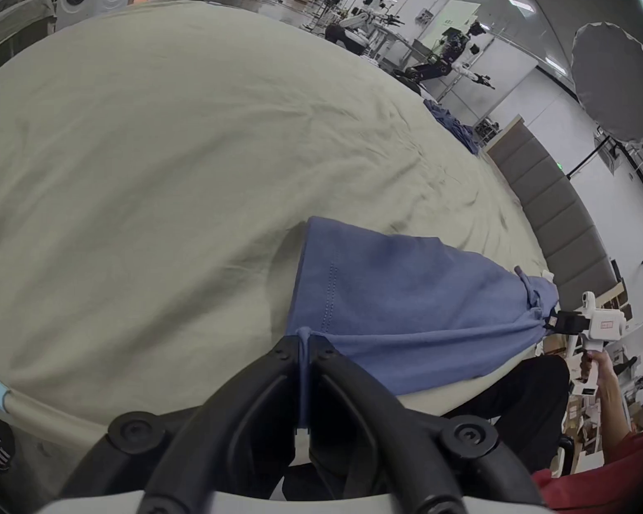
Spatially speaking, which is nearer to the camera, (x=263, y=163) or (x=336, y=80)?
(x=263, y=163)

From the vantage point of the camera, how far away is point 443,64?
5.952 feet

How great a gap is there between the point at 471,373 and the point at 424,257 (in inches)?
5.42

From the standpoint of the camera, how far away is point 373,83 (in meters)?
0.52

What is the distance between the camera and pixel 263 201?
0.515 ft

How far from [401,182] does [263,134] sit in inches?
7.00

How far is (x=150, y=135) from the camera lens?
132 millimetres

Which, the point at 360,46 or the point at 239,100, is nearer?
the point at 239,100

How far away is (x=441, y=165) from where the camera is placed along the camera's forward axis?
0.42 metres

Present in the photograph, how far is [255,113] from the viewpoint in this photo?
0.664 ft

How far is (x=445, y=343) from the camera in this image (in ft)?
0.57

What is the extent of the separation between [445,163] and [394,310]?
0.43 m

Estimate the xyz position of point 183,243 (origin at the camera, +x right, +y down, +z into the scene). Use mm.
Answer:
(-77, -7, 116)

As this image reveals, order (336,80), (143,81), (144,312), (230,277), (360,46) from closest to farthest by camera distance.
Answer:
1. (144,312)
2. (230,277)
3. (143,81)
4. (336,80)
5. (360,46)

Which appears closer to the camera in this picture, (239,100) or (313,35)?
(239,100)

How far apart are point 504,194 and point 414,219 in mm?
911

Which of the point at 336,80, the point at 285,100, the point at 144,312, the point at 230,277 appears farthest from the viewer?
the point at 336,80

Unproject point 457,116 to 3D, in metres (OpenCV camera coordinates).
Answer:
(1.949, -1.902, 2.536)

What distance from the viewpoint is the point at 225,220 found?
0.14 m

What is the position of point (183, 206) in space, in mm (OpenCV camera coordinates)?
(-85, -30, 125)

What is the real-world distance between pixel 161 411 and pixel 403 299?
0.17 meters

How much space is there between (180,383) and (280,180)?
0.15 meters

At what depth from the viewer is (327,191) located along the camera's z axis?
19.6 cm
